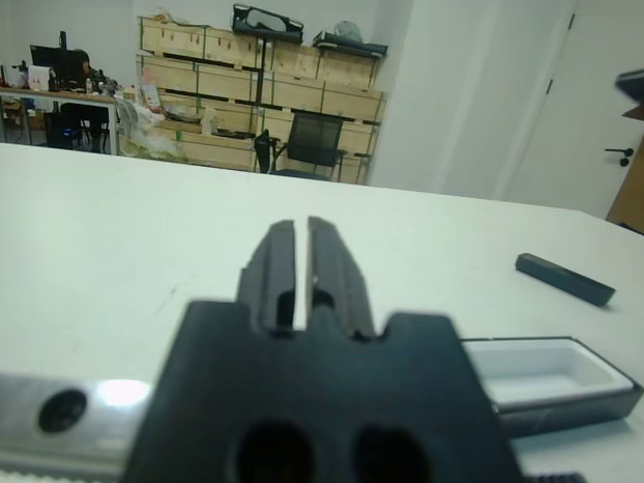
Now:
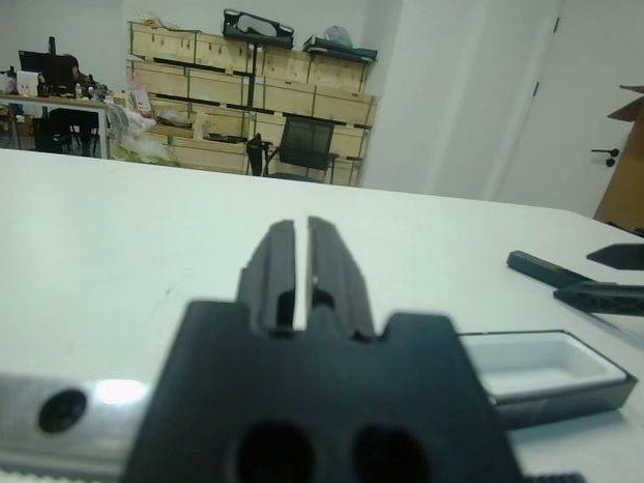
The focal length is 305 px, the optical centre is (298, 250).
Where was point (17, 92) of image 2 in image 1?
[28, 87]
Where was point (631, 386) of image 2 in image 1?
[637, 395]
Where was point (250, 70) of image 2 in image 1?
[258, 66]
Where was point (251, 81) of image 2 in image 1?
[259, 76]
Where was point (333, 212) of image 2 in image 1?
[338, 211]
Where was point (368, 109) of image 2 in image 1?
[377, 105]
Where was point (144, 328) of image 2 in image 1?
[147, 326]
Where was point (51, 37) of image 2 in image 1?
[62, 32]
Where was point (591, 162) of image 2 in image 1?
[604, 161]
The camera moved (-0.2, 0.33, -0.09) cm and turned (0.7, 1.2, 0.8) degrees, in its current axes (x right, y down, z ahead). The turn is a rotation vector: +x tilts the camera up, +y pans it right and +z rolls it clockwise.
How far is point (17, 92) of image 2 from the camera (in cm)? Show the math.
In image 1: (28, 87)
Lens distortion: too large to triangulate
Depth ≈ 256.4 cm
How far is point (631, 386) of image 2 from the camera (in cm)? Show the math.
In image 1: (637, 395)
Lens distortion: too large to triangulate
Depth ≈ 17.0 cm
